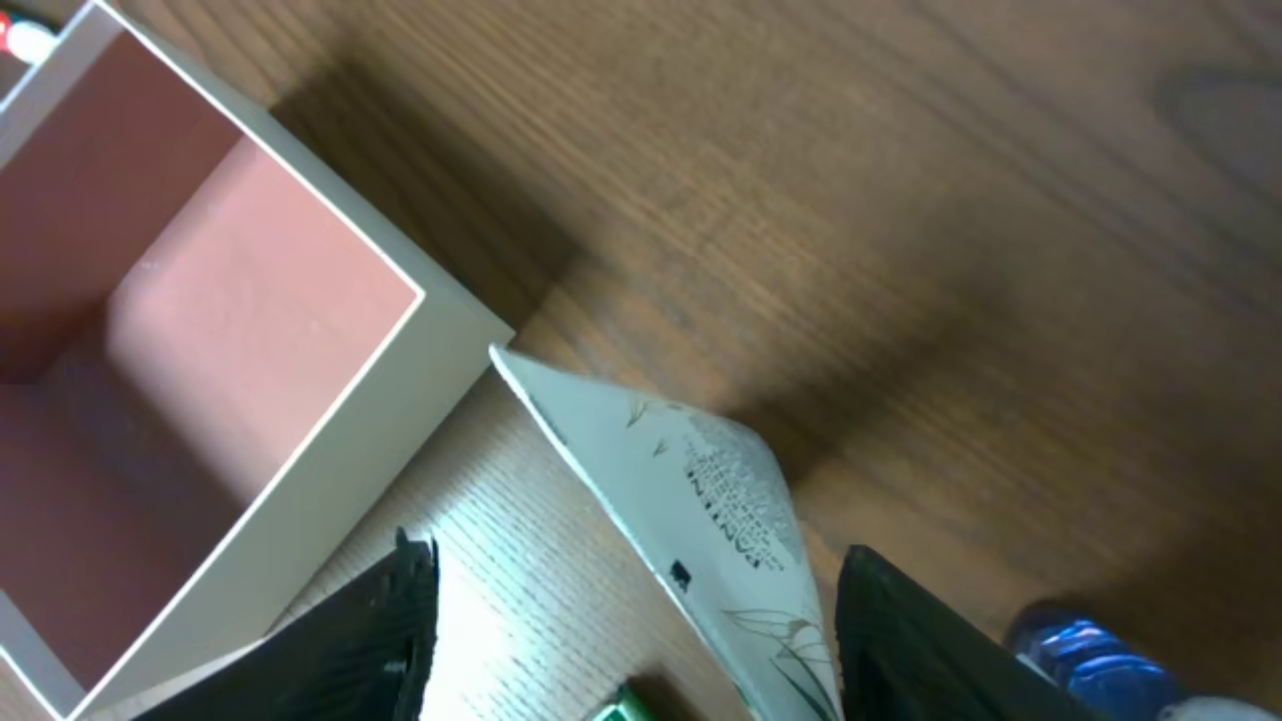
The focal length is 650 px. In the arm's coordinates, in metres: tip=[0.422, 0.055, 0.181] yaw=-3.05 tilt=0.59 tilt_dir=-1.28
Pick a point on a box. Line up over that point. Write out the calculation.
Box: at (243, 339)
Going straight down, the gripper lands at: (696, 502)
Gap right in the image ≈ -0.226 m
Gap up in the image ≈ 0.076 m
Image right, in the arm's axes = (cos(yaw), sin(yaw)) = (cos(-3.05), sin(-3.05)) = (-0.996, -0.091)
Image up, in the arm's axes = (-sin(yaw), cos(yaw)) = (0.091, -0.996)
Move = gap right * image right + gap up * image up = -0.226 * (-0.996, -0.091) + 0.076 * (0.091, -0.996) = (0.232, -0.055) m
New position = tip + move = (0.422, 0.055) + (0.232, -0.055) = (0.654, 0.000) m
Distance to move = sqrt(0.232^2 + (-0.055)^2) = 0.238 m
Lined up to begin with (within 0.02 m)? 0.238 >= 0.02, so no
